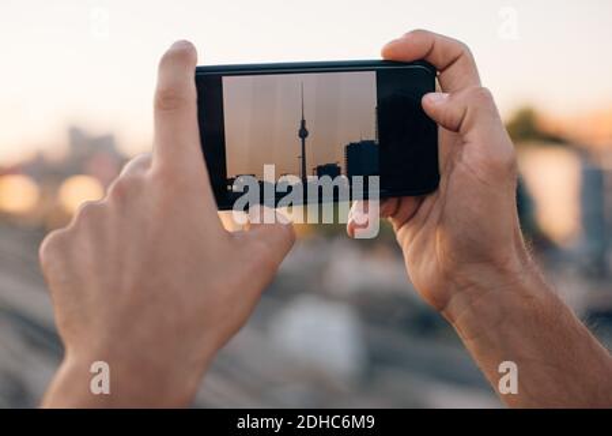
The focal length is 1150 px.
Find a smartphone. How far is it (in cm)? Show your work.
Position in the image: (316, 128)
Edges: (201, 128), (435, 131)
Size in the image = sqrt((435 - 201)^2 + (131 - 128)^2) = 234 px
True size: about 13.7 cm
Distance = focal length * true size / size in the image = 1150 * 13.7 / 234 = 67.3 cm
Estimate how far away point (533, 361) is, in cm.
65.7
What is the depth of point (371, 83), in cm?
69.0
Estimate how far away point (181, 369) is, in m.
0.519
